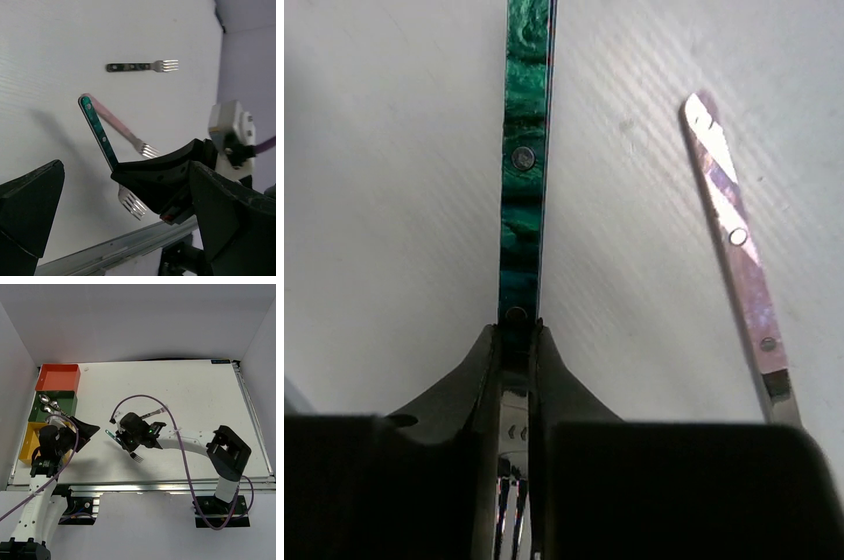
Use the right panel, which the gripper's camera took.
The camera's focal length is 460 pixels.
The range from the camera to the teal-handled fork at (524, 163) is 5.0 inches.
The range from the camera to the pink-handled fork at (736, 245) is 7.4 inches.
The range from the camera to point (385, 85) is 7.5 inches.
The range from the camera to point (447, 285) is 8.1 inches.
